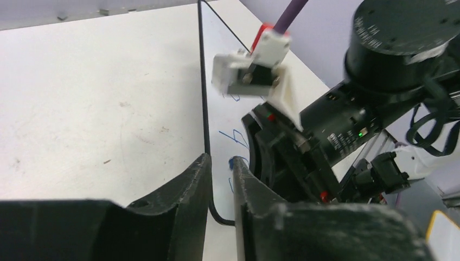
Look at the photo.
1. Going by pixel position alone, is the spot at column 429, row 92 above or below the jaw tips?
above
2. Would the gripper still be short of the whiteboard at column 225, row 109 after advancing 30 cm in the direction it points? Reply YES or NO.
NO
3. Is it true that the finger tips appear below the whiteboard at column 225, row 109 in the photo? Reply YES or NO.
YES
